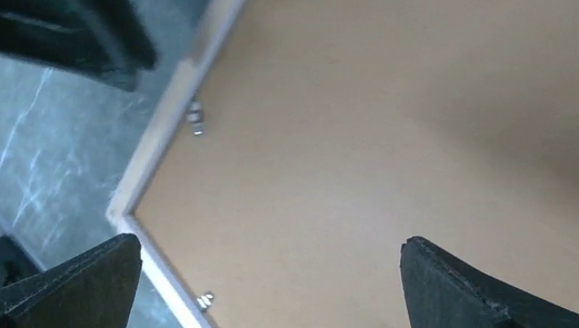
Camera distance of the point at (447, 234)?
approximately 23.2 centimetres
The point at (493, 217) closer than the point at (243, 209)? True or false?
true
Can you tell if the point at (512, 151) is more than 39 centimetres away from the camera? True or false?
false
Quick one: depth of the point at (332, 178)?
approximately 26.5 centimetres
